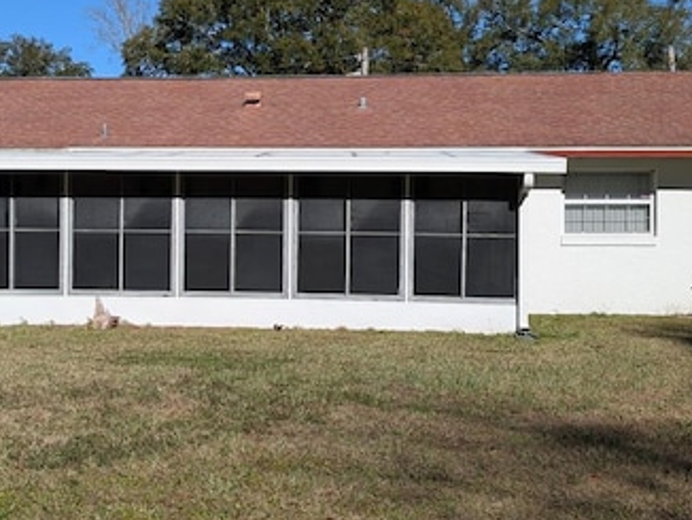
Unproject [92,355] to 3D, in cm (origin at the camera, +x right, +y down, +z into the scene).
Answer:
(-301, 114, 1197)

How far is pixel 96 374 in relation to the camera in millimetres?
10558

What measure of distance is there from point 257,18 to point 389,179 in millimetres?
22992

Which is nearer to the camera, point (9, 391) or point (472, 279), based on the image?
point (9, 391)

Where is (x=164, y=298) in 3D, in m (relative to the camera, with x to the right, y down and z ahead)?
(-2.75, 0.58, 15.35)

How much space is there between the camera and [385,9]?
3811 centimetres

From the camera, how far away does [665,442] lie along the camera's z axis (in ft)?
26.8

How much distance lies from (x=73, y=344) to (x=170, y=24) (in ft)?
86.6

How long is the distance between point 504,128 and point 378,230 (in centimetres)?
431

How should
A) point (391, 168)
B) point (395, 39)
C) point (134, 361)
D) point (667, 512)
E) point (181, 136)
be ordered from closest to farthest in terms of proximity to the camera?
1. point (667, 512)
2. point (134, 361)
3. point (391, 168)
4. point (181, 136)
5. point (395, 39)

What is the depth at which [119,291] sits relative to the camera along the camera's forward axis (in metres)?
15.3

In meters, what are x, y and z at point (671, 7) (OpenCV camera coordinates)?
(15.04, -11.78, 49.55)

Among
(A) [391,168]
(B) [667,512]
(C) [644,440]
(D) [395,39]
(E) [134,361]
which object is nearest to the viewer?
(B) [667,512]

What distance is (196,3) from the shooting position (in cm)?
3651

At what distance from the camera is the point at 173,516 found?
5792mm

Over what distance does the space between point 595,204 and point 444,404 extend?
33.0 ft

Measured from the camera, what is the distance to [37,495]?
6118mm

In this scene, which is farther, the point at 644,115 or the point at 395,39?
the point at 395,39

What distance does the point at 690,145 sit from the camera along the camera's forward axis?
699 inches

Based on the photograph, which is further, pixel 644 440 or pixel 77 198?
pixel 77 198

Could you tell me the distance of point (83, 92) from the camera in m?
20.5

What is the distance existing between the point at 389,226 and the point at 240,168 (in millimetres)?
2374

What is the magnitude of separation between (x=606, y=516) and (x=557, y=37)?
143 feet
